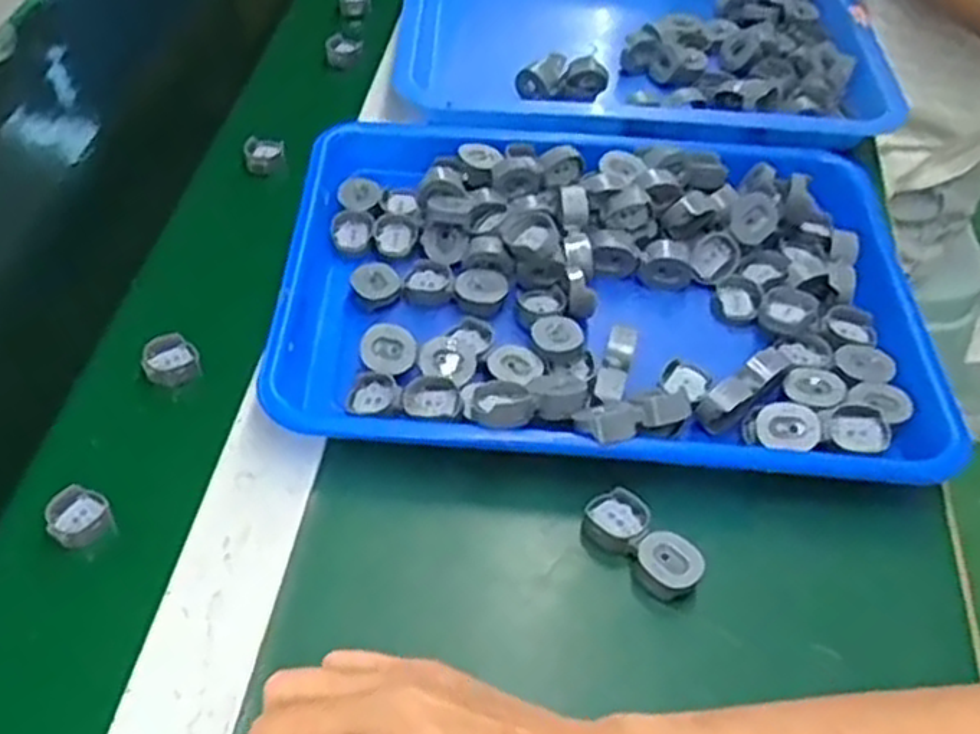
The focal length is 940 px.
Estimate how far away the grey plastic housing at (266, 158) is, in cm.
62.8
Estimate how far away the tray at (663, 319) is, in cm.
50.8
